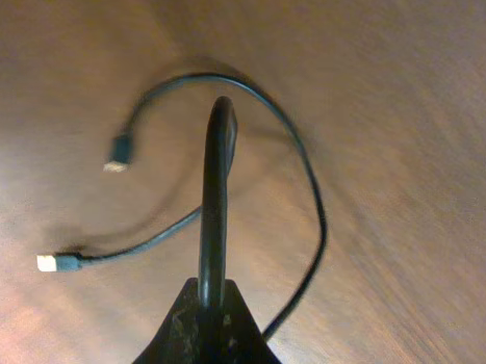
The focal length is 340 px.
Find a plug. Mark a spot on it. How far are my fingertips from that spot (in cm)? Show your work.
Where the fingertips would meet: at (213, 297), depth: about 9.5 cm
Plug: at (118, 162), depth: about 28.1 cm
Ahead = object depth - fingertip depth = 28.1 - 9.5 = 18.6 cm
Right of the fingertips: about -8.1 cm
Down from the fingertips: about -4.6 cm
Straight-line distance = sqrt(ahead^2 + right^2 + down^2) = sqrt(18.6^2 + (-8.1)^2 + (-4.6)^2) = 20.8 cm
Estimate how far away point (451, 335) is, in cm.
34.1
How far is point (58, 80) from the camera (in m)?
0.27
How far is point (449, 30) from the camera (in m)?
0.30
